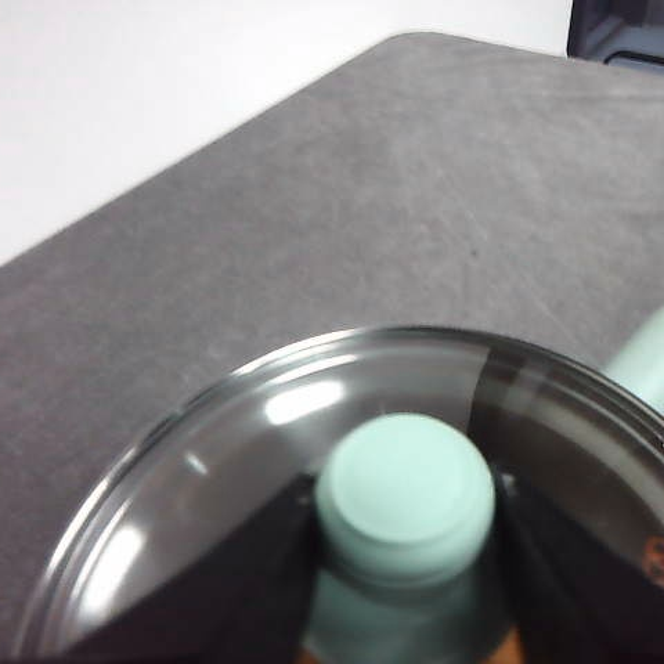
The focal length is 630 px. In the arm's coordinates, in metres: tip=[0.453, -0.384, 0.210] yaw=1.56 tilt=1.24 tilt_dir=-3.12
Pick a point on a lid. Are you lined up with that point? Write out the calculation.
Lid: at (412, 457)
Going straight down, the gripper lands at: (413, 483)
Error right in the picture ≈ 0.001 m
Error up in the picture ≈ -0.008 m, after correcting for the viewing angle (in raw pixels, the point is above the landing spot)
Picture right, in the arm's axes = (cos(yaw), sin(yaw)) = (cos(1.56), sin(1.56)) = (0.011, 1.000)
Picture up, in the arm's axes = (-sin(yaw), cos(yaw)) = (-1.000, 0.011)
Move = error right · picture right + error up · picture up = 0.001 · (0.011, 1.000) + (-0.008) · (-1.000, 0.011) = (0.008, 0.001) m
Target = tip + move = (0.453, -0.384) + (0.008, 0.001) = (0.461, -0.383) m
Length of the move = √(0.008² + 0.001²) = 0.008 m
Lined up (within 0.02 m)? 0.008 < 0.02, so yes
